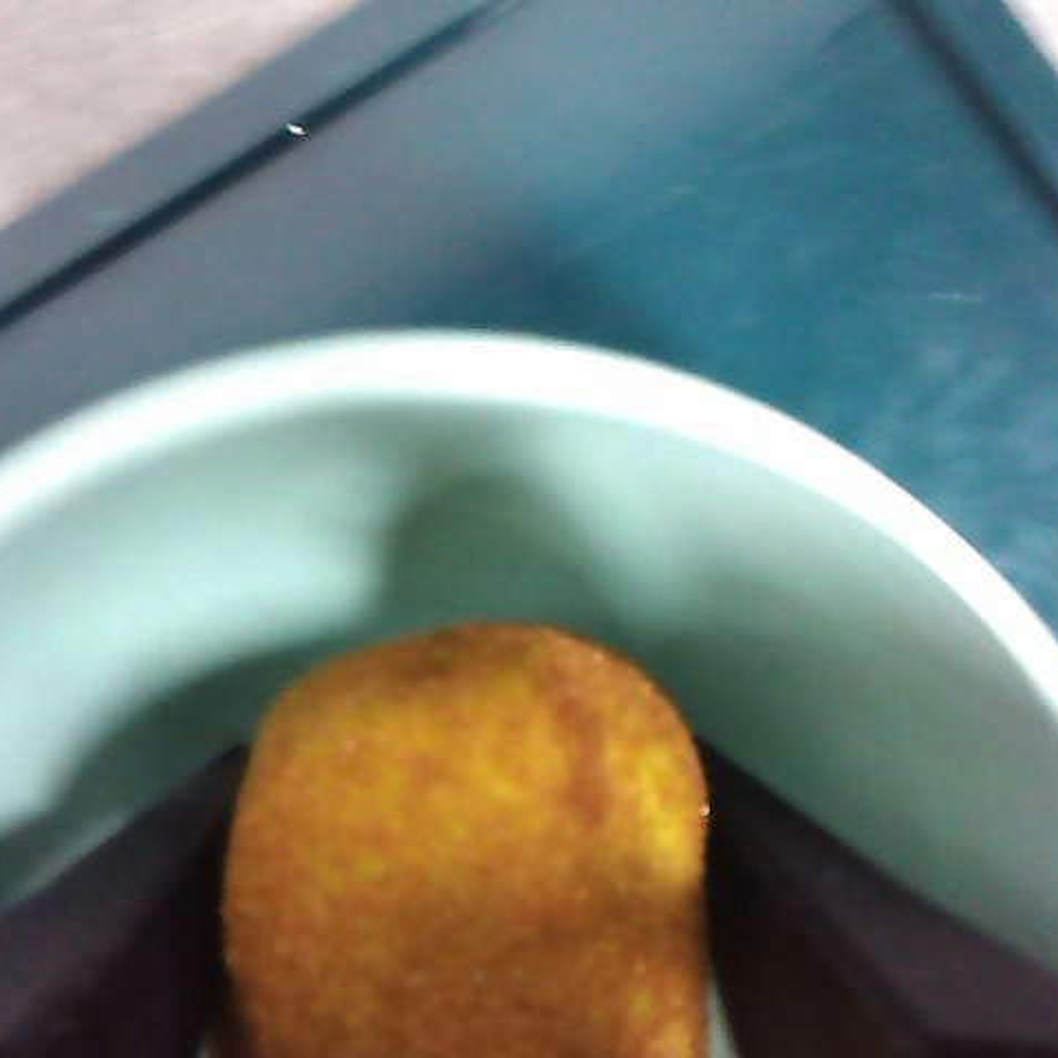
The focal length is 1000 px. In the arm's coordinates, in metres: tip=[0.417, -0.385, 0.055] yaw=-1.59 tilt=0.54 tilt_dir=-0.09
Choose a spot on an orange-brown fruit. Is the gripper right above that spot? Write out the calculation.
Orange-brown fruit: pixel (463, 814)
Going straight down, the gripper lands at: (476, 770)
Offset right in the image ~ -0.003 m
Offset up in the image ~ -0.001 m
Image right, in the arm's axes = (cos(yaw), sin(yaw)) = (cos(-1.59), sin(-1.59)) = (-0.019, -1.000)
Image up, in the arm's axes = (-sin(yaw), cos(yaw)) = (1.000, -0.019)
Move = offset right * image right + offset up * image up = -0.003 * (-0.019, -1.000) + (-0.001) * (1.000, -0.019) = (-0.001, 0.003) m
Goal = tip + move = (0.417, -0.385) + (-0.001, 0.003) = (0.416, -0.382) m
Length of the move = sqrt((-0.001)**2 + 0.003**2) = 0.003 m
Lined up (within 0.02 m)? 0.003 < 0.02, so yes
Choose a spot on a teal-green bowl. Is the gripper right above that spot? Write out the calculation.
Teal-green bowl: pixel (12, 552)
Going straight down, the gripper lands at: (476, 770)
Offset right in the image ~ -0.047 m
Offset up in the image ~ 0.023 m
Image right, in the arm's axes = (cos(yaw), sin(yaw)) = (cos(-1.59), sin(-1.59)) = (-0.019, -1.000)
Image up, in the arm's axes = (-sin(yaw), cos(yaw)) = (1.000, -0.019)
Move = offset right * image right + offset up * image up = -0.047 * (-0.019, -1.000) + 0.023 * (1.000, -0.019) = (0.024, 0.047) m
Goal = tip + move = (0.417, -0.385) + (0.024, 0.047) = (0.441, -0.338) m
Length of the move = sqrt(0.024**2 + 0.047**2) = 0.053 m
Lined up (within 0.02 m)? 0.053 >= 0.02, so no
